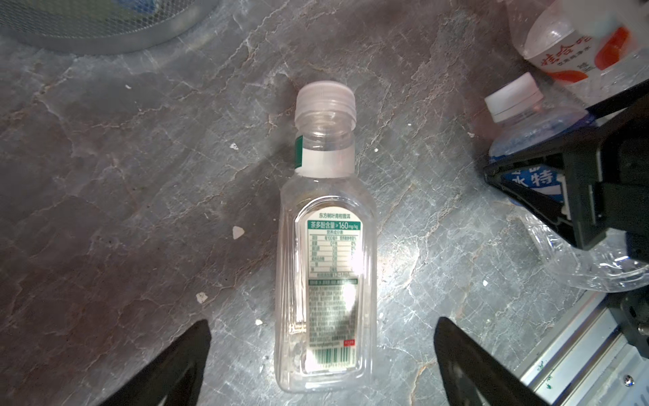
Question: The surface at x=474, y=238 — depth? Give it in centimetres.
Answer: 20.4 cm.

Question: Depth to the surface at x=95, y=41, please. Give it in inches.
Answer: 5.7 in.

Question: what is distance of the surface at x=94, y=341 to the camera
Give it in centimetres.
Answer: 14.8 cm.

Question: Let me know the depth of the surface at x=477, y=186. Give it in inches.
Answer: 8.2 in.

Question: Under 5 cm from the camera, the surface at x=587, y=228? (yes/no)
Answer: No.

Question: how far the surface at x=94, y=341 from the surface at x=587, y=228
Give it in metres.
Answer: 0.309 m.

